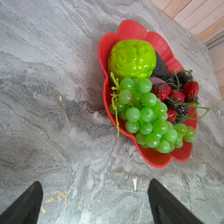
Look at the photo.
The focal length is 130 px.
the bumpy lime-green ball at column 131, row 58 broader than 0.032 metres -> Yep
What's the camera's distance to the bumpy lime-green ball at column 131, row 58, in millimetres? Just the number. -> 181
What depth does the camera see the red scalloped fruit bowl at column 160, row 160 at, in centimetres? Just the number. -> 19.3
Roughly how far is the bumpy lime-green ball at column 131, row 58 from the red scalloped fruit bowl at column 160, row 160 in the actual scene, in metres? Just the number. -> 0.150
